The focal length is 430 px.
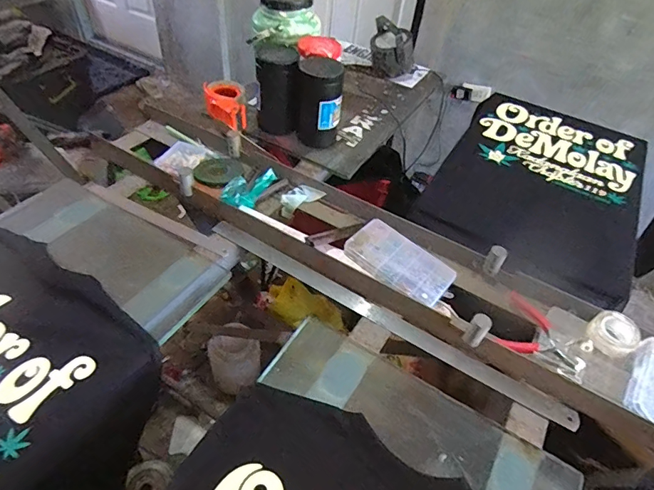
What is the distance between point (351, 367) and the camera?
0.609 meters

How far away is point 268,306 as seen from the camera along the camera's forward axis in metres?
1.587

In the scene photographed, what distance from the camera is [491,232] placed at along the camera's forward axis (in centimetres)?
83.5

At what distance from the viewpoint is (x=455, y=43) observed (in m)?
1.921

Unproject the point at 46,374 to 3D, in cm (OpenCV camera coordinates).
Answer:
(-36.6, 16.9, 55.6)

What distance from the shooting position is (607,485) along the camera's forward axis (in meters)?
1.162

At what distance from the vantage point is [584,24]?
164.9cm

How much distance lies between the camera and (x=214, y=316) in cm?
156.1

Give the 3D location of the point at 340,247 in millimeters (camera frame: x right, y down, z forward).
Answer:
(22, 4, 729)

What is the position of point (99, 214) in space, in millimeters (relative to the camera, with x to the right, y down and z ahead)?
(-420, -56, 787)

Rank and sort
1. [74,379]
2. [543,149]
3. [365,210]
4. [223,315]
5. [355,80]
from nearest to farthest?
1. [74,379]
2. [365,210]
3. [543,149]
4. [355,80]
5. [223,315]

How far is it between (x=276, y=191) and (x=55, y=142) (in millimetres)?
2056

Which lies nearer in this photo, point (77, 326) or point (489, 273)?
point (77, 326)

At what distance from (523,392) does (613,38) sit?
1.609 m

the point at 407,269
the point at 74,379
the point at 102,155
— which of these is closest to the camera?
the point at 74,379

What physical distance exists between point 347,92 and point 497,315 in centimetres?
74.6

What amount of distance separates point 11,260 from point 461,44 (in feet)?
6.204

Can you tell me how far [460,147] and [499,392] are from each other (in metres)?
0.617

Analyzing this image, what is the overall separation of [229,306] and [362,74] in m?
0.925

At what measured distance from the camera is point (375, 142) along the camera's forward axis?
3.344ft

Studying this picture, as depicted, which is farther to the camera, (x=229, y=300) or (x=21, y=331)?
(x=229, y=300)

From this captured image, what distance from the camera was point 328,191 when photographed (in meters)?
0.858
